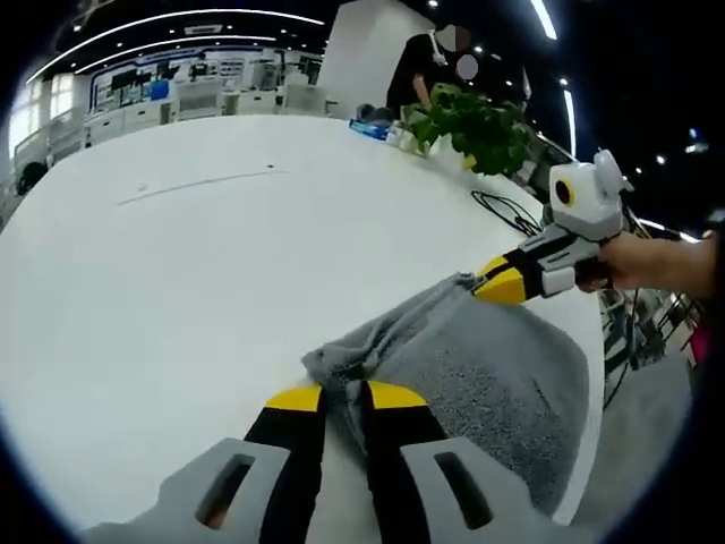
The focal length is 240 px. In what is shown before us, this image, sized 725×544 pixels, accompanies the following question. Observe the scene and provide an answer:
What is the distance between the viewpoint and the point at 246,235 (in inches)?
7.95

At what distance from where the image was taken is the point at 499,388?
0.414 feet

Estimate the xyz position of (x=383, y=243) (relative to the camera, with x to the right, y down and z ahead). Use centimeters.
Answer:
(3.0, -3.4, 25.0)

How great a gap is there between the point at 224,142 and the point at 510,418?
59.4 cm

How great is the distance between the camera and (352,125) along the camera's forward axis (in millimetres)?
761

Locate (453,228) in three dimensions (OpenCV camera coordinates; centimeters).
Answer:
(14.8, -7.1, 33.5)

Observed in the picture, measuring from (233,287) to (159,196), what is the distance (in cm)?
19.5

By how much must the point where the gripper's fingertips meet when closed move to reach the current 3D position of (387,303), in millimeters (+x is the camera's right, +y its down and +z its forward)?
(29, -29, 64)

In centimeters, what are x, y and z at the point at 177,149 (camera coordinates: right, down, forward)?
(-35.8, -25.5, 33.3)

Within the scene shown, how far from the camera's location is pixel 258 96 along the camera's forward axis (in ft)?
5.852

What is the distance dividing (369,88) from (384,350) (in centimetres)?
309.5

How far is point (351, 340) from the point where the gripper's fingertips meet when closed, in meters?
0.016

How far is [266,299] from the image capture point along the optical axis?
0.524 ft

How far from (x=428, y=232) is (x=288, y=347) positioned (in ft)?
0.763

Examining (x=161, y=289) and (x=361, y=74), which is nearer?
(x=161, y=289)

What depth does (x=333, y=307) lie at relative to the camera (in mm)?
171

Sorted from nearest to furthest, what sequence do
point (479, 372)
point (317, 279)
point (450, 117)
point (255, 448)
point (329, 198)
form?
point (255, 448), point (479, 372), point (317, 279), point (329, 198), point (450, 117)

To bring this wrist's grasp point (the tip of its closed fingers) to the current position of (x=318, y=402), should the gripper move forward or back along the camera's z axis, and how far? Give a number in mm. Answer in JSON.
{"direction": "back", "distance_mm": 37}

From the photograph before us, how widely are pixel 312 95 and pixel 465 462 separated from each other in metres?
2.885

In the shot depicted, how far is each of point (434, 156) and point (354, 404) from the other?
0.768 metres

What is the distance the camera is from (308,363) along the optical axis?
0.422ft

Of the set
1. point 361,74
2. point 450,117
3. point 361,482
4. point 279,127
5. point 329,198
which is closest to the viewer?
point 361,482

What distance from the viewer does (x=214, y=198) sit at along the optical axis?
0.766 ft

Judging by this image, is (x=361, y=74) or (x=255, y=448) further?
(x=361, y=74)

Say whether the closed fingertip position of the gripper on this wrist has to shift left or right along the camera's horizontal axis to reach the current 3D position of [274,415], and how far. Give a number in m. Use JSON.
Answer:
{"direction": "left", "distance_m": 0.027}

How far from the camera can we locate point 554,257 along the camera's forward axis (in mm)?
161

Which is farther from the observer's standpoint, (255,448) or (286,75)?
(286,75)
